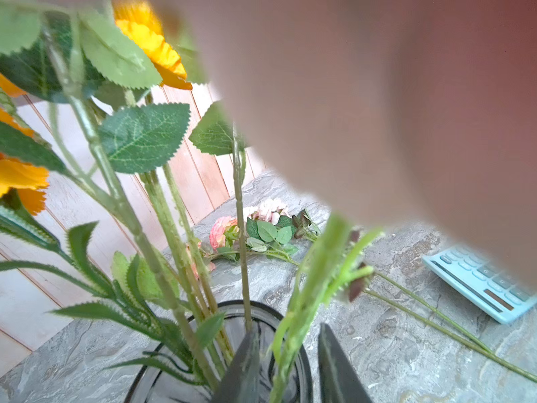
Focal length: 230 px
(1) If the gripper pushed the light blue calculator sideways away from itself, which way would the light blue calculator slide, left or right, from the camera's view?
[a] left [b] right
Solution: b
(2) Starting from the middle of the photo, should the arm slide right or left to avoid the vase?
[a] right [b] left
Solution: a
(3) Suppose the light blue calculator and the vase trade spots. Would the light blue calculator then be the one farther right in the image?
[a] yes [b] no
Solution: b
